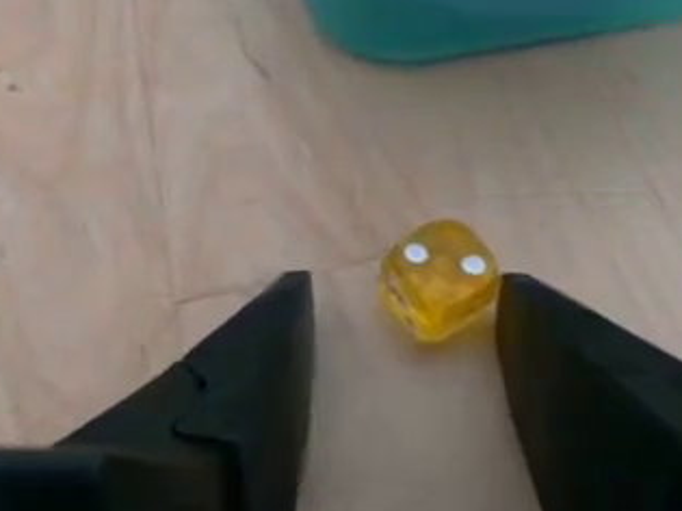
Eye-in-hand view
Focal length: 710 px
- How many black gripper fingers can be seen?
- There are two black gripper fingers.
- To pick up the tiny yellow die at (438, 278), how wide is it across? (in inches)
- 0.7 inches
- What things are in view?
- A yellow die, part of a teal object and two black gripper fingers are in view over a light wooden surface.
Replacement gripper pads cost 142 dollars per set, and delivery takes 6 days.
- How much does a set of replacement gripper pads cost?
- 142 dollars
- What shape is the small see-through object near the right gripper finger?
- It is a cube with rounded corners.
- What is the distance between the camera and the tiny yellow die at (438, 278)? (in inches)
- 4.3 inches
